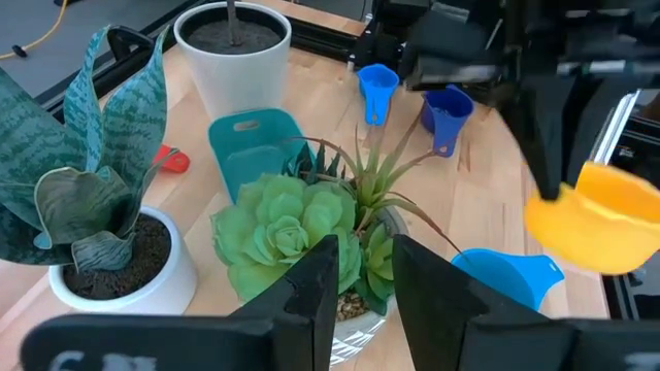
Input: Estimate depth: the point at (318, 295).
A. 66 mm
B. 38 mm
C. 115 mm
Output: A
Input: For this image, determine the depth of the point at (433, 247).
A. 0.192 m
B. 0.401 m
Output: B
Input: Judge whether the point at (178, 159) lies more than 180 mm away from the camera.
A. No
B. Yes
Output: B
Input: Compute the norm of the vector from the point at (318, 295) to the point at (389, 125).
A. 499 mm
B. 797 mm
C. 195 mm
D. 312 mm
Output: A
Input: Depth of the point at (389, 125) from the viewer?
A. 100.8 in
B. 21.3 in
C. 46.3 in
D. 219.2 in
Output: B
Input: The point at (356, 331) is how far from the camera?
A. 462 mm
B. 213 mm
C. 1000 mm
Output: B
